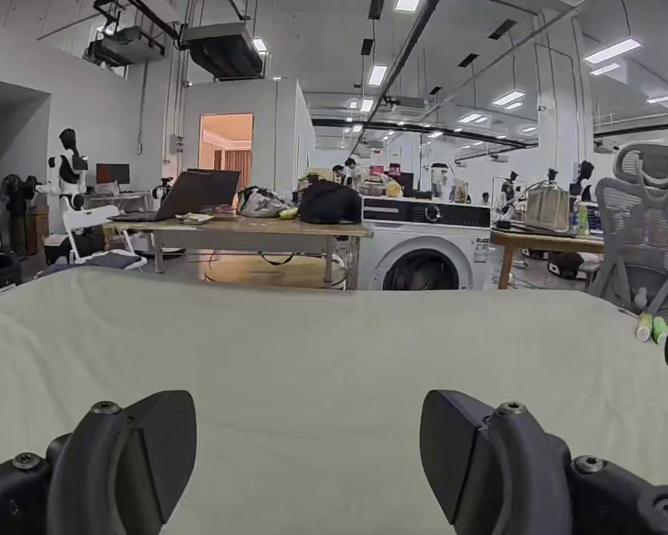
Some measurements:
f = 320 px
Q: Tell me how far into the scene the spot at (442, 143) sits, measured from the camera.
A: Around 24.5 ft.
Q: Length of the straight line joining the spot at (44, 157) and the spot at (69, 154)?
A: Around 4.6 ft.
Q: What's the distance from my viewpoint to the spot at (422, 325)?
A: Its depth is about 2.3 ft.
